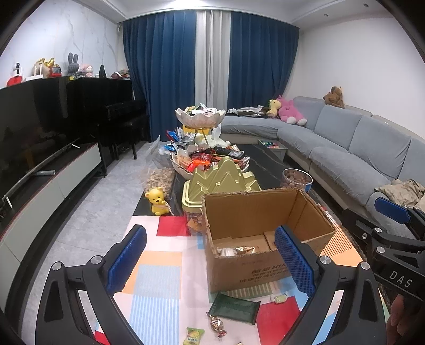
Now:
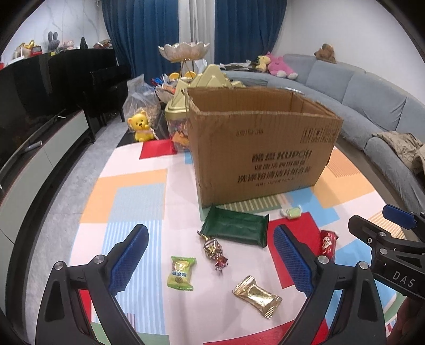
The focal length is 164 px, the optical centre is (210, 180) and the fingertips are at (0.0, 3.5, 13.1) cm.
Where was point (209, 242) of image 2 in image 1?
[214, 321]
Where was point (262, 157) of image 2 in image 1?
[259, 270]
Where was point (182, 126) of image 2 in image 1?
[197, 217]
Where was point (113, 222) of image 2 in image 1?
[138, 295]
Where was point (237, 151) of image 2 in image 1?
[241, 271]
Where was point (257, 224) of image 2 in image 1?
[250, 309]
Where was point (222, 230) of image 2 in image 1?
[224, 312]
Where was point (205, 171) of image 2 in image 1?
[215, 279]
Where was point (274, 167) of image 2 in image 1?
[269, 272]
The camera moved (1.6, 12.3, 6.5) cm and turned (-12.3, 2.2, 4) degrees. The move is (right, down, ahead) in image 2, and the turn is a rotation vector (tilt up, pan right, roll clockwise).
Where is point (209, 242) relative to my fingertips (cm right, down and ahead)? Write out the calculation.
Match in image 1: (214, 321)
Lens distortion: too large to triangulate
Depth: about 19.5 cm
Right of the camera: about -0.2 cm
Down from the camera: about 7.9 cm
Offset = (right, down, depth) - fingertips = (-0.2, 7.9, 19.5) - (0.0, 3.5, 13.1) = (-0.2, 4.4, 6.4) cm
Between the fingers? no
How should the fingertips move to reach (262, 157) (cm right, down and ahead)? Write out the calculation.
Match in image 1: (259, 270)
Lens distortion: too large to triangulate
Depth: about 20.3 cm
Right of the camera: about 6.7 cm
Down from the camera: about -3.0 cm
Offset = (right, down, depth) - fingertips = (6.7, -3.0, 20.3) - (0.0, 3.5, 13.1) = (6.7, -6.5, 7.2) cm
Between the fingers? no
